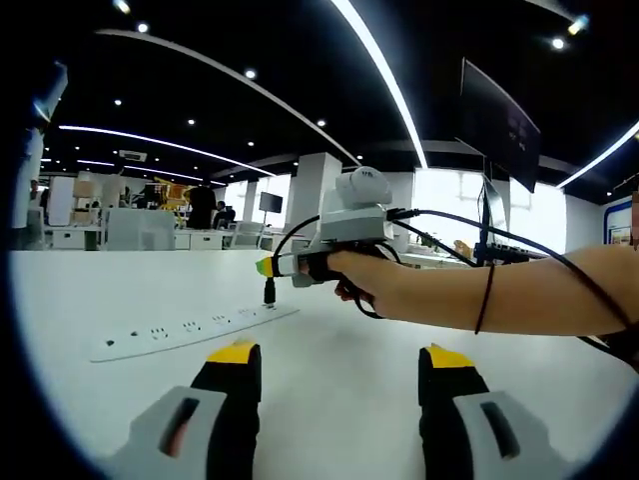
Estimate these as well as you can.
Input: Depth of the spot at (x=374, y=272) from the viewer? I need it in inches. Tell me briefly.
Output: Looking through the camera, the spot at (x=374, y=272) is about 6.9 in away.
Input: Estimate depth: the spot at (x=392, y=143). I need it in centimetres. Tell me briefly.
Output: The z-distance from the camera to the spot at (x=392, y=143) is 372.7 cm.
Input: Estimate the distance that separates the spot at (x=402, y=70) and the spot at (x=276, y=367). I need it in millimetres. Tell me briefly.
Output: The distance separating the spot at (x=402, y=70) and the spot at (x=276, y=367) is roughly 2853 mm.
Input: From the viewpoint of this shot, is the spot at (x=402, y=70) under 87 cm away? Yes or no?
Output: no
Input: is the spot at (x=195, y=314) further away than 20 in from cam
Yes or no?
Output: no
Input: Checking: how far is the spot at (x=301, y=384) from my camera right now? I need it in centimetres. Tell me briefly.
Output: The z-distance from the camera to the spot at (x=301, y=384) is 13.6 cm.
